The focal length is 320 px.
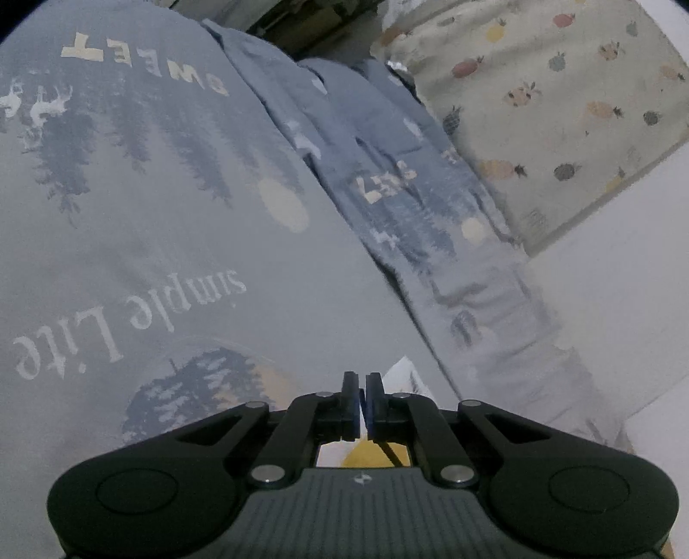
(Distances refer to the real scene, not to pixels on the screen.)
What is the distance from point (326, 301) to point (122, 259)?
20.7 cm

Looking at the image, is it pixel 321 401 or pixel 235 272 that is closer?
pixel 321 401

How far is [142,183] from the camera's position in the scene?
0.605 feet

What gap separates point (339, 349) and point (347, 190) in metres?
0.34

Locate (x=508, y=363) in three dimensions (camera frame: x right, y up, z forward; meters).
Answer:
(0.357, -0.151, 0.720)

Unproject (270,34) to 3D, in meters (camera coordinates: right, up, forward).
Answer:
(-0.346, 1.006, 0.858)

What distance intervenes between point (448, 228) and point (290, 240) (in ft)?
1.65

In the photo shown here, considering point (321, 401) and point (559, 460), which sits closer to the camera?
point (559, 460)

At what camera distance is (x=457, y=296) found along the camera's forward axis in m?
0.67

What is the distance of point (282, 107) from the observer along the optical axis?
50.7 centimetres

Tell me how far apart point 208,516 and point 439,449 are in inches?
2.06

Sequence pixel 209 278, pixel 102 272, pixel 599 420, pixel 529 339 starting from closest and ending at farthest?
pixel 102 272
pixel 209 278
pixel 529 339
pixel 599 420

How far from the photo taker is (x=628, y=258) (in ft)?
3.27

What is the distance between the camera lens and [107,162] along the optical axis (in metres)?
0.16

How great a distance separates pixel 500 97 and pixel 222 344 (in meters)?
1.30

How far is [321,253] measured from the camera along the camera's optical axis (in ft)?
1.21

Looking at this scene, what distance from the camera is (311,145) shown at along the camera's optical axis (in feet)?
1.73

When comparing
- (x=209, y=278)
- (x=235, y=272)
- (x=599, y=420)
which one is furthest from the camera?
(x=599, y=420)

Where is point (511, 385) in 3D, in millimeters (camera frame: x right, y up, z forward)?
(363, -204, 709)

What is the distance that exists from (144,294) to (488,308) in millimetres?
715

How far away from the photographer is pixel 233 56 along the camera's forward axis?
45.8cm

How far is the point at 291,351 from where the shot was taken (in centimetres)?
24.7

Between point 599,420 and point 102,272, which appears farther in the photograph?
point 599,420
